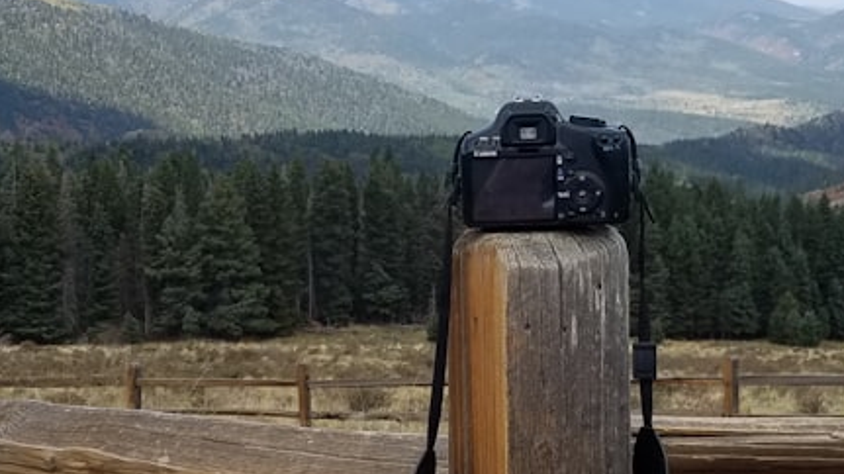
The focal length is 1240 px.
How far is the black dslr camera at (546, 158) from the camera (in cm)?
123.2
